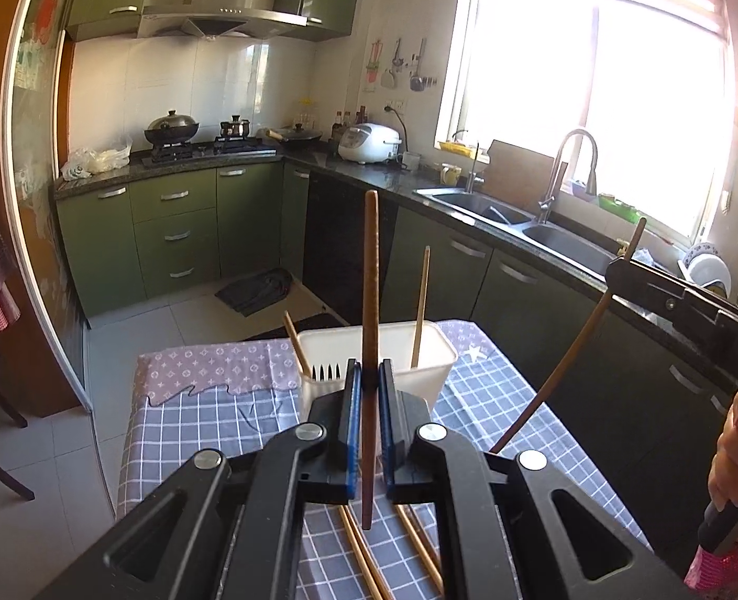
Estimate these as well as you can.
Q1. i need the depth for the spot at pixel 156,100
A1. approximately 1358mm

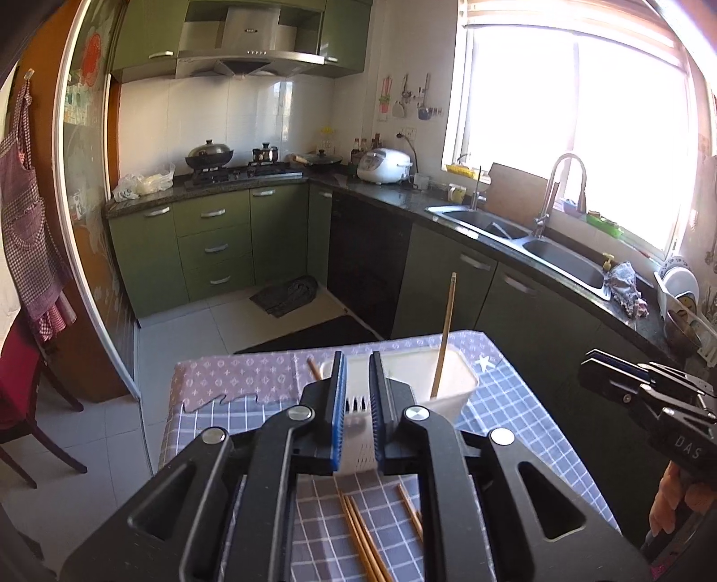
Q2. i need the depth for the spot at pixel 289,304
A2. approximately 1789mm

